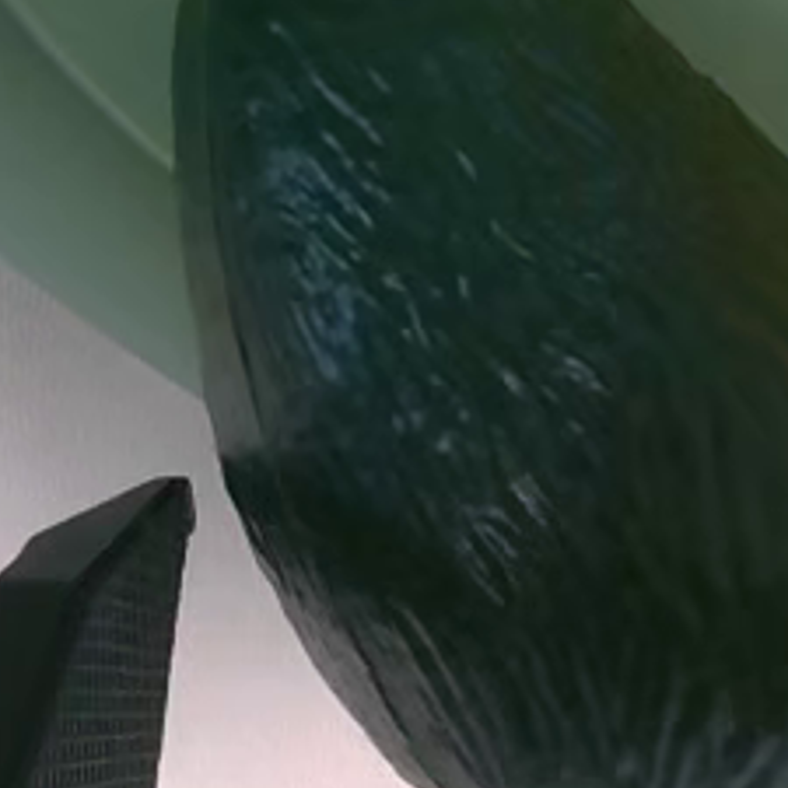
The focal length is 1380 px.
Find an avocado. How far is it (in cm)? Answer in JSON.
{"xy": [579, 408], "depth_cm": 10.1}
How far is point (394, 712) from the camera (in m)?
0.115
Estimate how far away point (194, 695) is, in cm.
16.7
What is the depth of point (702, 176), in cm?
10.6
